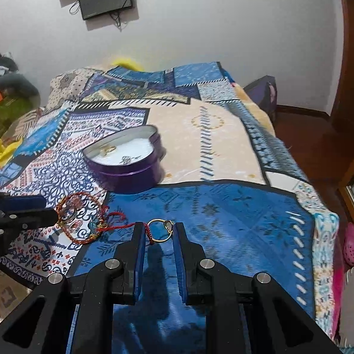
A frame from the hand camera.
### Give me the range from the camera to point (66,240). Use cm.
14.4

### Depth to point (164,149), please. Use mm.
246

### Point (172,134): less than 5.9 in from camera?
No

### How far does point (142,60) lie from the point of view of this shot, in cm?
122.7

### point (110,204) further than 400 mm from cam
No

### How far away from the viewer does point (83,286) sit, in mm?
61

